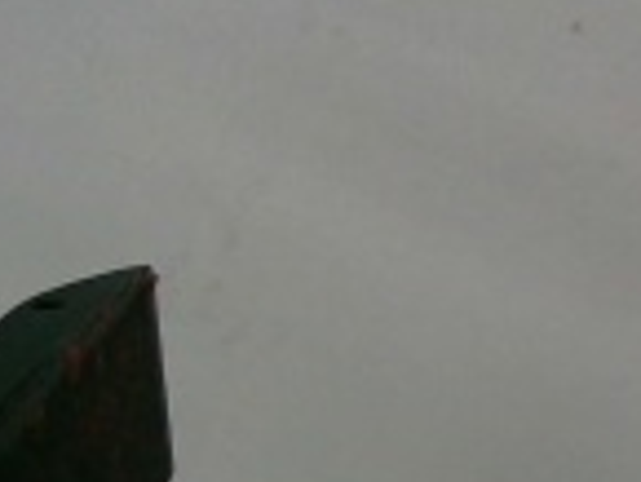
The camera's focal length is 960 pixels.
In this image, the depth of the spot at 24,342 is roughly 8.6 cm.
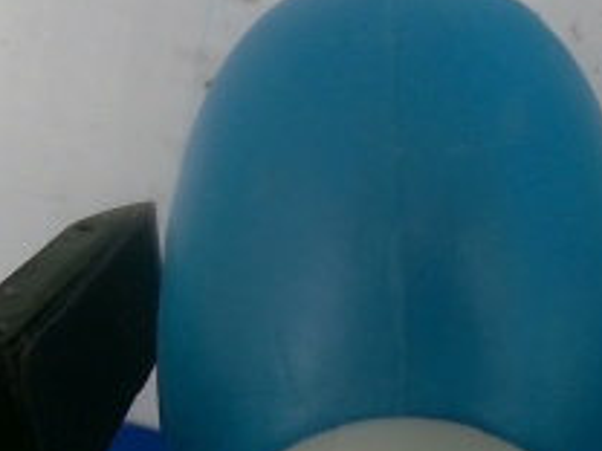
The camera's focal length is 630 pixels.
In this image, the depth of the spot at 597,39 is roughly 19.7 cm.
